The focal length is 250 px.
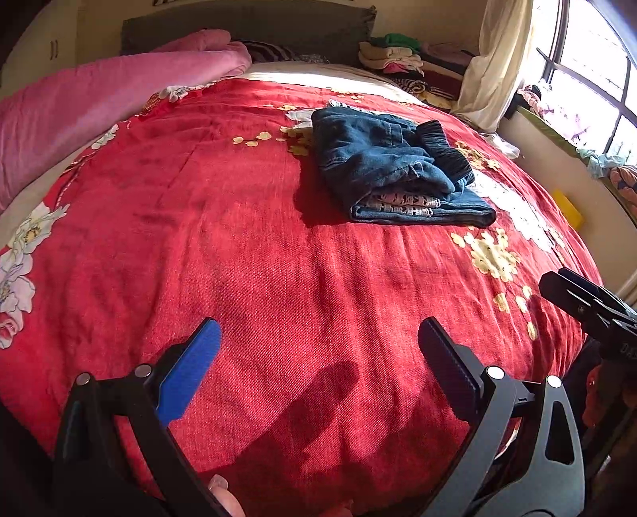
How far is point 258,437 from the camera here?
0.294 feet

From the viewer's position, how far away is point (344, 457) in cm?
8.7

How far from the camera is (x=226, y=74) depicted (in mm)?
681

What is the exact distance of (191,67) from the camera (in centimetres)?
48.9

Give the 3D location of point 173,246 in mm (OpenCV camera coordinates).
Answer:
(-100, -5, 149)

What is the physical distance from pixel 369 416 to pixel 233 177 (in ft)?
0.71

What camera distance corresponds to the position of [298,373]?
0.11m

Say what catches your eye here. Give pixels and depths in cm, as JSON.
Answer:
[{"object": "pants", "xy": [393, 170], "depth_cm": 15.9}]

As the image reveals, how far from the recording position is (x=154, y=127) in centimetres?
26.4

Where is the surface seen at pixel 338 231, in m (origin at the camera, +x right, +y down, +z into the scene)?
(0.015, -0.016, 0.174)

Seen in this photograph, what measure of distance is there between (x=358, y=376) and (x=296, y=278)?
6.8 centimetres

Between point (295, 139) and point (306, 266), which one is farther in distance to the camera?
point (295, 139)

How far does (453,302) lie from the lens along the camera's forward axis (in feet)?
0.51

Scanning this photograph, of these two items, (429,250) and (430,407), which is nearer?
(430,407)

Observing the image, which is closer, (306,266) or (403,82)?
(306,266)

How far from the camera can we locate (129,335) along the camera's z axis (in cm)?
10.5

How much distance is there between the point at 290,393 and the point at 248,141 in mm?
265

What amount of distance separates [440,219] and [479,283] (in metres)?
0.07
